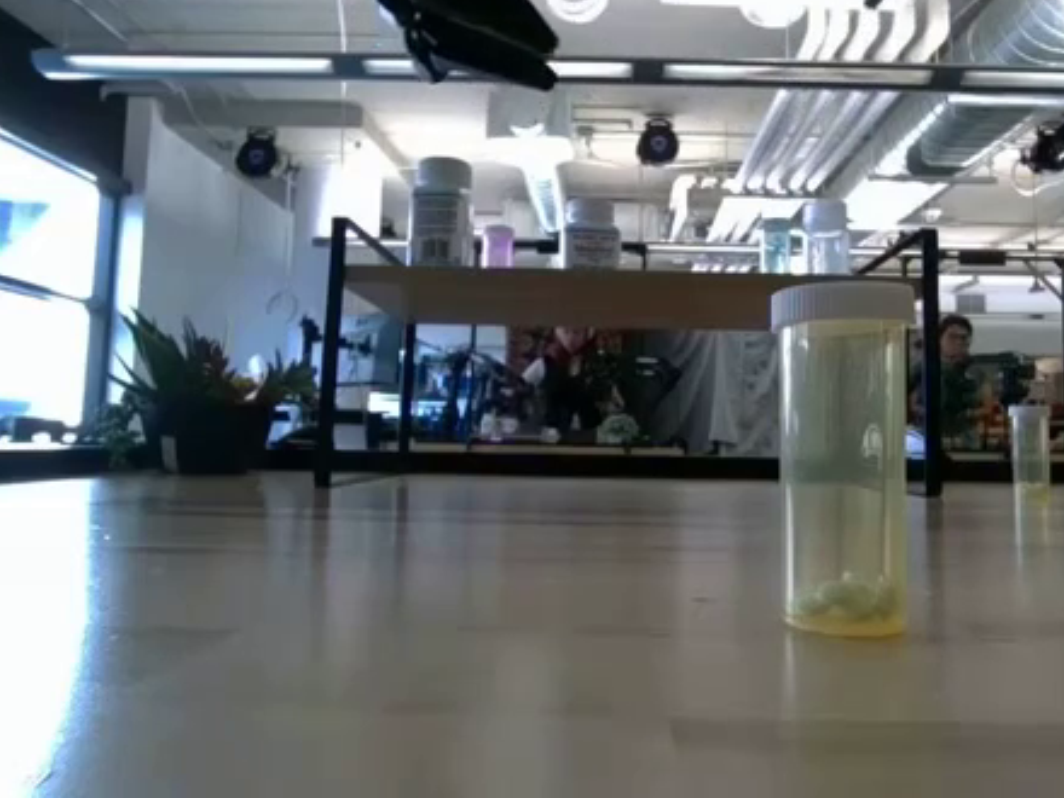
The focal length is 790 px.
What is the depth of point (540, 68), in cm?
46.7
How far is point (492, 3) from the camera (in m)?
0.407
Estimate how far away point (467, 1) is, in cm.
40.2
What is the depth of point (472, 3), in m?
0.403
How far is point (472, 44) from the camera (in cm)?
46.9
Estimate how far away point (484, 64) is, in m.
0.468
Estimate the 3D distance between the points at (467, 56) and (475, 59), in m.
0.005
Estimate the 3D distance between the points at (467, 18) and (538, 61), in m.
0.070
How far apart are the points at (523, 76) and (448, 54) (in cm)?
4.7
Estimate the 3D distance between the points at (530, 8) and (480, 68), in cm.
6.7
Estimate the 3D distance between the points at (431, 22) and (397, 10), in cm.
2.3
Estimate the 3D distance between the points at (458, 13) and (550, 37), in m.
0.048
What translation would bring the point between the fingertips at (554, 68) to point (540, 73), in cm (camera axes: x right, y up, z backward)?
-1.0, 0.5, -2.1
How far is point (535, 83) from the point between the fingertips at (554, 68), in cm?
2.5
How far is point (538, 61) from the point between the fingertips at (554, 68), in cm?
2.8
